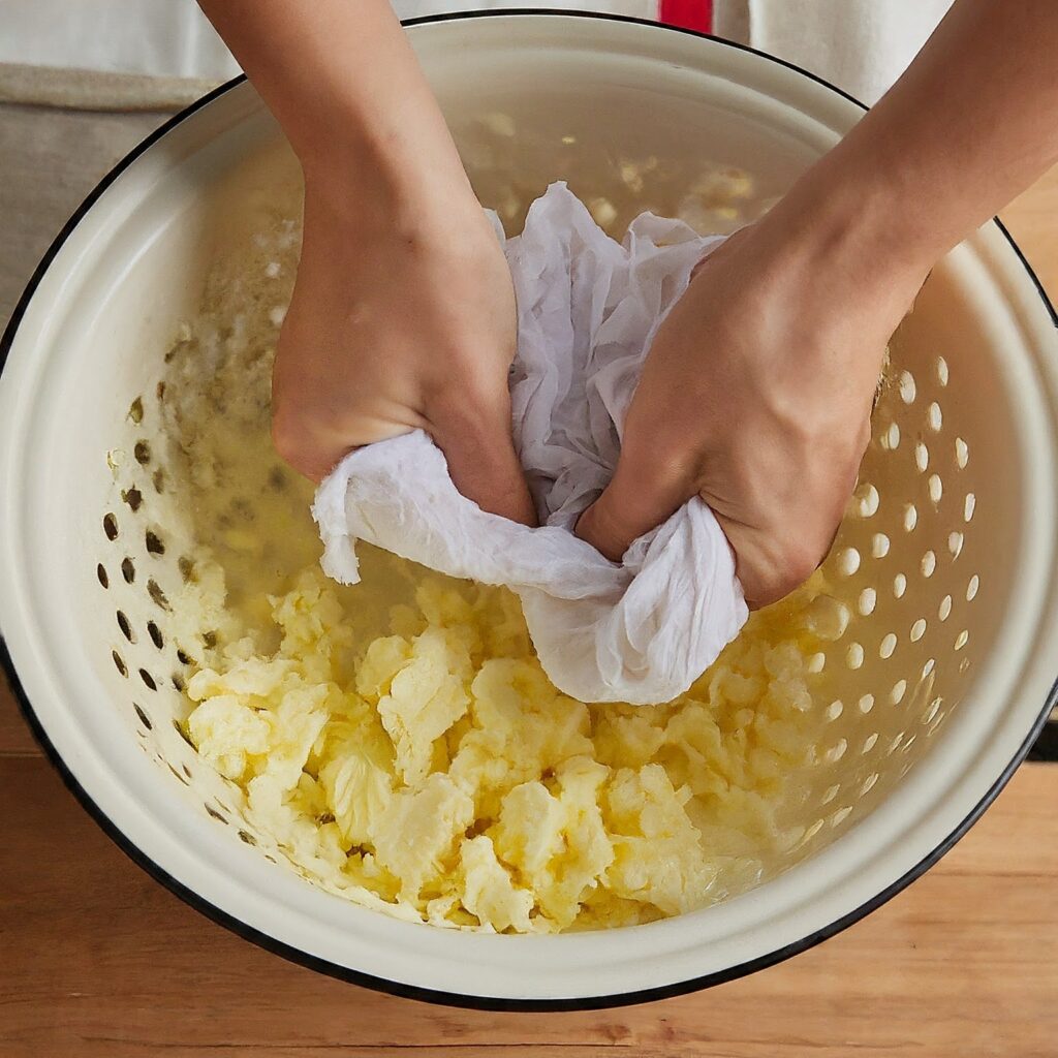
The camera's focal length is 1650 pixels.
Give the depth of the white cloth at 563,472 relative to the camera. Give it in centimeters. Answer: 51.4cm
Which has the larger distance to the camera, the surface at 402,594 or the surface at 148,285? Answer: The surface at 402,594
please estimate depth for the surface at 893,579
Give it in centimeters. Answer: 51.5cm
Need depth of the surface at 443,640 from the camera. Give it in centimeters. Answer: 53.7cm
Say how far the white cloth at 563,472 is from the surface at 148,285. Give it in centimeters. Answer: 13.8cm
